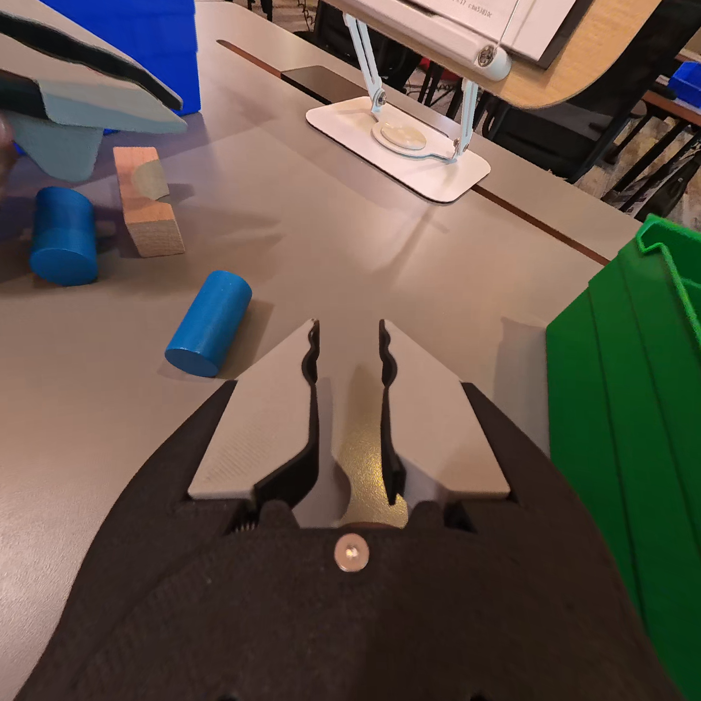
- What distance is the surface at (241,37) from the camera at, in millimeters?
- It's about 484 millimeters away.
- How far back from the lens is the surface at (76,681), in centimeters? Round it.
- Maybe 4 centimeters.
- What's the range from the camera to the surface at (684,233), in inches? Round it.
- The surface at (684,233) sits about 7 inches away.
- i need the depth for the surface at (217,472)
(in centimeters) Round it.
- Looks like 7 centimeters.
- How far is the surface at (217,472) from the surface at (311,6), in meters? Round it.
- Roughly 4.81 meters in a straight line.
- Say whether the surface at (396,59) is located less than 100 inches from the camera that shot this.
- yes
